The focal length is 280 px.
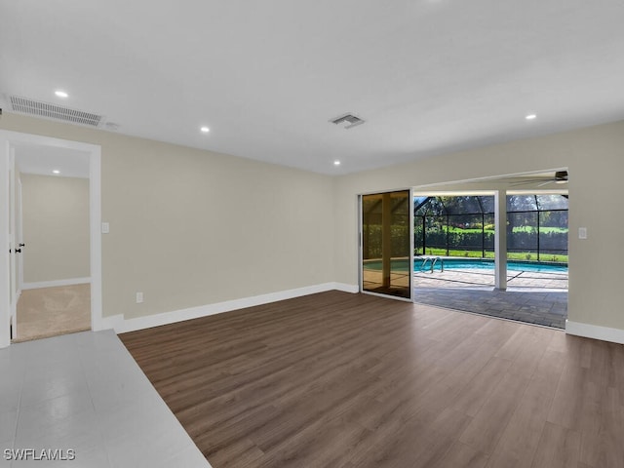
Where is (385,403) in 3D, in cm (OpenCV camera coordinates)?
(56, 128, 214)

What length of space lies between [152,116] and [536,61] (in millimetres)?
3652

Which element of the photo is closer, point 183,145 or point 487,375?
point 487,375

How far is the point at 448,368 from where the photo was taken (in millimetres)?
2701

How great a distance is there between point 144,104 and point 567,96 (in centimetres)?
415

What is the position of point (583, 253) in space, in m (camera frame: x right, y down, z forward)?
(3.40, 0.25, 3.54)

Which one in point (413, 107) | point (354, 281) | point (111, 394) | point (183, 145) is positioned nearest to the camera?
point (111, 394)

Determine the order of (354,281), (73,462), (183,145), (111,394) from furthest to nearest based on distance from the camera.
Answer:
(354,281), (183,145), (111,394), (73,462)

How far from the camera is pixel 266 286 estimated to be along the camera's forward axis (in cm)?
524

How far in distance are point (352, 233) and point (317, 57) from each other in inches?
173

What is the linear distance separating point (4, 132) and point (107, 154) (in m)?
0.92

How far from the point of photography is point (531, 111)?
9.97 feet

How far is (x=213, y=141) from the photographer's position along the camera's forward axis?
4.07m

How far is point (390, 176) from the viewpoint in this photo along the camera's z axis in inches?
217

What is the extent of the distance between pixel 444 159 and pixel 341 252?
9.24 ft

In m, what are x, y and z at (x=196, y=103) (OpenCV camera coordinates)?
(-1.18, -1.33, 2.88)

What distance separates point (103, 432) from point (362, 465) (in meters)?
1.63

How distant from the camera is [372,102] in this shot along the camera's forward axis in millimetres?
2873

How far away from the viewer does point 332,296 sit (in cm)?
573

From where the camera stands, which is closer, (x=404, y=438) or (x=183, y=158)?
(x=404, y=438)

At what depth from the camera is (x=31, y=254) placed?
21.0ft

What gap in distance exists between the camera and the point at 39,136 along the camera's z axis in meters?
3.25

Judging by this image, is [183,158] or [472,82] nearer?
[472,82]
